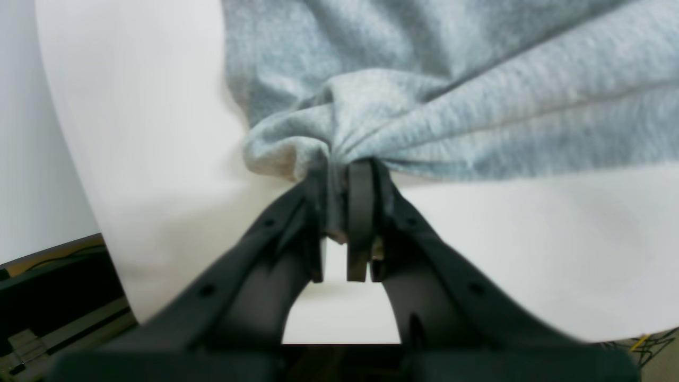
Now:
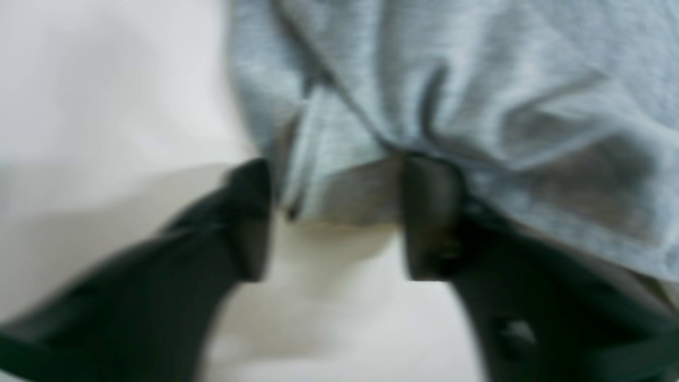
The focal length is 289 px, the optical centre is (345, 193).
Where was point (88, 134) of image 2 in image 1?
[125, 38]
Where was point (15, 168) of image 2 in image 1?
[100, 67]
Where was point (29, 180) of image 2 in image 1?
[108, 72]
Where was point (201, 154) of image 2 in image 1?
[172, 32]
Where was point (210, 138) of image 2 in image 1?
[174, 21]
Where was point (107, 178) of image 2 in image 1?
[138, 60]
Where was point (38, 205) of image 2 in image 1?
[114, 85]
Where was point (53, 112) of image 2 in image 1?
[109, 30]
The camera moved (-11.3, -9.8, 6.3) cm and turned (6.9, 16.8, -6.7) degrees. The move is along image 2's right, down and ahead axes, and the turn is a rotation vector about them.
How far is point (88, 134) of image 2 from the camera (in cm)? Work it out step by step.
In image 1: (125, 38)
Lens distortion: small
Corrected for the turn = (125, 38) rotated by (-6.9, -16.8, 6.7) degrees = (0, 4)
Parallax in y = 4 - 134 = -130 px
Pixels from centre = 4 - 193 = -189 px
Depth = (focal length * move down - pixels from centre * move ahead) / parallax = (289 * (-9.8) - (-189) * 6.3) / (-130) = (-2832.2 - (-1190.7)) / (-130) = -1641.5 / (-130) = 12.6 cm
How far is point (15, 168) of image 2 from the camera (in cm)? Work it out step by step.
In image 1: (100, 67)
Lens distortion: too large to triangulate
Estimated depth ≈ 12.2 cm
